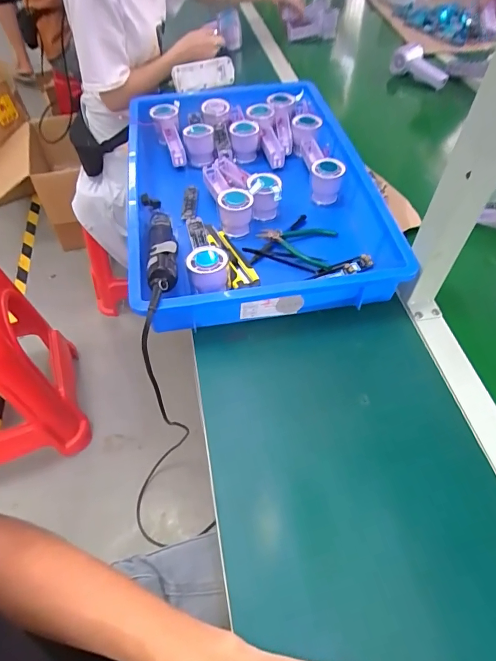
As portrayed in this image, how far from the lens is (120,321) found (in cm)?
162.5

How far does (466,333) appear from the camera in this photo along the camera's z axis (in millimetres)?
704

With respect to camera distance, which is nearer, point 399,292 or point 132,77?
point 399,292

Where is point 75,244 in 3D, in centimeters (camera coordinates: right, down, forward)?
(-77.3, -38.6, 184.1)

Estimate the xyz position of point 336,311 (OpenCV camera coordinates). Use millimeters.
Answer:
(124, -27, 572)

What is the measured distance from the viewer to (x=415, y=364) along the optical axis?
517 millimetres

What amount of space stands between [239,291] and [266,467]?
0.743ft

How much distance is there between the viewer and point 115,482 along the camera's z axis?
4.008 ft

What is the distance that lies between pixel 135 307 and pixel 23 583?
28.7 cm

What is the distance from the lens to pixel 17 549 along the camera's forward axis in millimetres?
350

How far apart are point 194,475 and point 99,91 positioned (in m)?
1.04

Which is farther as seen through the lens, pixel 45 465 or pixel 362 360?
pixel 45 465

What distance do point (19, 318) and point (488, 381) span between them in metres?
1.29

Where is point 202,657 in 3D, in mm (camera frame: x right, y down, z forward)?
(-35, 252, 316)

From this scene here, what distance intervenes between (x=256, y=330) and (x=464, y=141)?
318mm

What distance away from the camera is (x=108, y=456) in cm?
124.1

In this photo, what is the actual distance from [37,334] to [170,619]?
1.25m

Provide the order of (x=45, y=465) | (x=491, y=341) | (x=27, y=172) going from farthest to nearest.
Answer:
1. (x=27, y=172)
2. (x=45, y=465)
3. (x=491, y=341)

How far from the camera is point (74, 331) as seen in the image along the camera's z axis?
1.58 metres

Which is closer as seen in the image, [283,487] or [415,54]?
[283,487]

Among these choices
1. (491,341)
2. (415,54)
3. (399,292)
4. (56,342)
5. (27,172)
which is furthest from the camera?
(27,172)

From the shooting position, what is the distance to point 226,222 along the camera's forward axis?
0.65 meters

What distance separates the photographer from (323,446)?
1.702 feet
